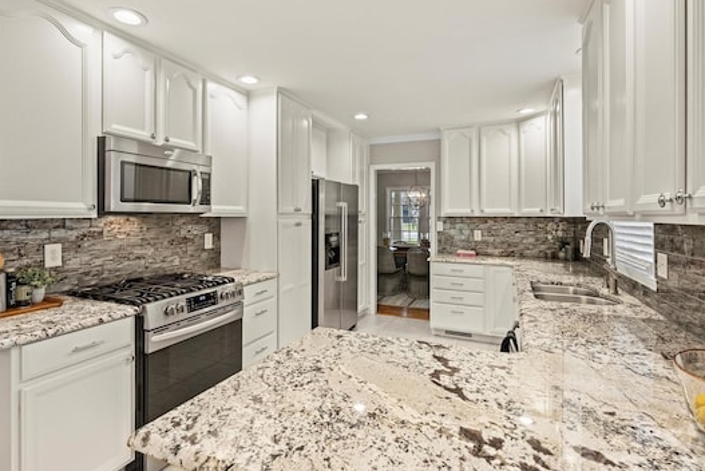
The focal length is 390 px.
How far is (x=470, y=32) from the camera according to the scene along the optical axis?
2170 millimetres

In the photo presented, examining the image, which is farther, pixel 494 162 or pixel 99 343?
pixel 494 162

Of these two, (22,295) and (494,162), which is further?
(494,162)

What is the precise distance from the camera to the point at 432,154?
4.95 meters

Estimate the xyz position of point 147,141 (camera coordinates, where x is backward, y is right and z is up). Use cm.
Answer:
(-231, -125, 58)

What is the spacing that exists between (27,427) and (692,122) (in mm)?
2406

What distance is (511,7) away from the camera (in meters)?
1.90

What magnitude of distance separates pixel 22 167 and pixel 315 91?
2138mm

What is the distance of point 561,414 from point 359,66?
243cm

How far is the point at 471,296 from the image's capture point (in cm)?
418

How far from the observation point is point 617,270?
8.14 feet

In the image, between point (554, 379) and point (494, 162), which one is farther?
point (494, 162)

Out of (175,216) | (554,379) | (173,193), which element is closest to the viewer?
(554,379)

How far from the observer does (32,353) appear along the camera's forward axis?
1544 mm

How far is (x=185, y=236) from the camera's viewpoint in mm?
2978

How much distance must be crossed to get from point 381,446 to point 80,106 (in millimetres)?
2176

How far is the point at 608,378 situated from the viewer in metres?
1.11

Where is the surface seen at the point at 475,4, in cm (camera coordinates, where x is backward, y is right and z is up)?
(-188, 61, 115)

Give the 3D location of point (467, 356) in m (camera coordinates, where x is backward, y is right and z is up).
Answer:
(-1.25, 0.36, -0.38)

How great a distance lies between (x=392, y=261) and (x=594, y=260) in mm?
3309

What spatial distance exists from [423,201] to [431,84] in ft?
15.0

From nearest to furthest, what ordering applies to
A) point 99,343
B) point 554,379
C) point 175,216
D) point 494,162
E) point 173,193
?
point 554,379
point 99,343
point 173,193
point 175,216
point 494,162

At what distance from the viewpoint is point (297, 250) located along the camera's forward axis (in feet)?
11.5
